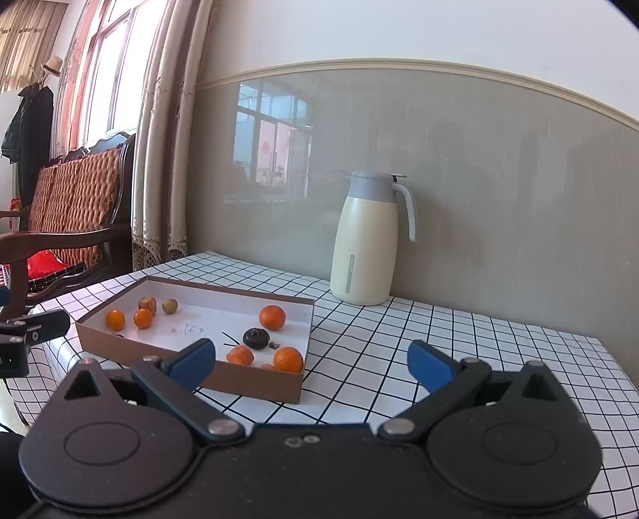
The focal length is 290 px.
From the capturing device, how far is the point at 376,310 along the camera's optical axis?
0.599 meters

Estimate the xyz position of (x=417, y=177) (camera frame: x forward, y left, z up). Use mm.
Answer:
(613, -234, 210)

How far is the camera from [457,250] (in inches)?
24.03

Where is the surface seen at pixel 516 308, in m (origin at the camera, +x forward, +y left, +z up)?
(0.572, -0.473, -0.086)

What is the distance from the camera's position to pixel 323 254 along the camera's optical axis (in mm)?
750

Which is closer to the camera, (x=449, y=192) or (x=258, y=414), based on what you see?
(x=258, y=414)

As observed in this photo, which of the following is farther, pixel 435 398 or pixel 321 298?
pixel 321 298

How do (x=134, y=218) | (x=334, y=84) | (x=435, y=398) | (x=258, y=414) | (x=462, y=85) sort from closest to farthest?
1. (x=435, y=398)
2. (x=258, y=414)
3. (x=462, y=85)
4. (x=334, y=84)
5. (x=134, y=218)

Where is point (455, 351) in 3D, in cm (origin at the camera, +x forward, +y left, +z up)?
(45.2, -24.3, -13.6)

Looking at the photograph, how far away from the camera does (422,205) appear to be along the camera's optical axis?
623 millimetres

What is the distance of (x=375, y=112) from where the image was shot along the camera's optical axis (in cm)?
61.5

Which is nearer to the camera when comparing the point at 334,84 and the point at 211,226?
the point at 334,84

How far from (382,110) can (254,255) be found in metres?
0.518

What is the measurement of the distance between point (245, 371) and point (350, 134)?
0.580m

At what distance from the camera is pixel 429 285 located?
0.654 metres

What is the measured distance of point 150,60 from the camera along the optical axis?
27.48 inches

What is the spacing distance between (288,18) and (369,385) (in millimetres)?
952

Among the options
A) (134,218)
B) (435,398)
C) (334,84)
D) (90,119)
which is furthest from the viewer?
(90,119)

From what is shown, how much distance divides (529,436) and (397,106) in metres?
0.704

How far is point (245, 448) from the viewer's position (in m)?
0.050

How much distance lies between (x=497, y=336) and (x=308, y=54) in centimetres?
82.7

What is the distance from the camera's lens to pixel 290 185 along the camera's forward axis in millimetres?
749

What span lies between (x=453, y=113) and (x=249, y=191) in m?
0.572
